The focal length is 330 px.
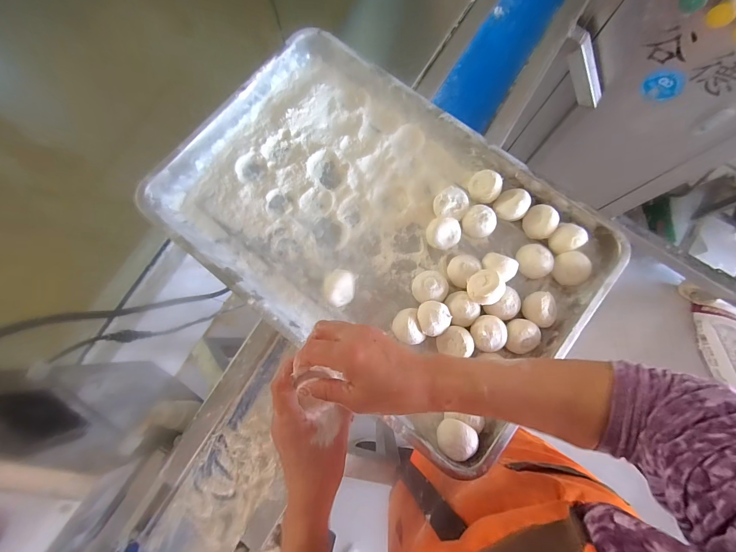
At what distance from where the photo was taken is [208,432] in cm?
43.7

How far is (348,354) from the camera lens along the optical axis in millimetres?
274

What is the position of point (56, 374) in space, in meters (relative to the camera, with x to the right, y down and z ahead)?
(-0.435, 0.137, 0.464)

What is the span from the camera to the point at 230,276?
431mm

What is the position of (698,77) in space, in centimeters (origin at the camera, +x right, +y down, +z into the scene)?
(66.1, -39.8, 66.5)

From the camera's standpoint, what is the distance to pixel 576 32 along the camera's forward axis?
2.237 ft

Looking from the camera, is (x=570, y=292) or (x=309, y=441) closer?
(x=309, y=441)

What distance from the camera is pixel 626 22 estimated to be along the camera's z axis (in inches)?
26.30

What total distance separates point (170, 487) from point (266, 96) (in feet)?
1.834

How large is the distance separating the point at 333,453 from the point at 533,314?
29.4cm

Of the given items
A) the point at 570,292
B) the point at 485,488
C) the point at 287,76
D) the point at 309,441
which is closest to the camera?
the point at 309,441

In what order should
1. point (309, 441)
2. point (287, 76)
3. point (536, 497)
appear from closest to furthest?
point (309, 441), point (536, 497), point (287, 76)

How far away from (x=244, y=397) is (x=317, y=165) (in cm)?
34.6

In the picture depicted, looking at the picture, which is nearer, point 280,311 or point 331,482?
point 331,482

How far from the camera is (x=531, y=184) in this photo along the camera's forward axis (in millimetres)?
457

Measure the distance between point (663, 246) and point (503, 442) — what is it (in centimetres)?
104.0

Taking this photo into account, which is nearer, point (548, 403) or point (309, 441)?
point (548, 403)

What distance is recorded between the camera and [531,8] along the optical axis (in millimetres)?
578

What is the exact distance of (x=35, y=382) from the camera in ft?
1.363

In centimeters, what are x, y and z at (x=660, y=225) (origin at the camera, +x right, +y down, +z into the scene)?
(109.2, -18.8, 124.0)

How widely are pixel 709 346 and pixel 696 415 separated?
4.089 feet

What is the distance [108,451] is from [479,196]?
1.893 ft

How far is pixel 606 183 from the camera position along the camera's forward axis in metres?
1.004
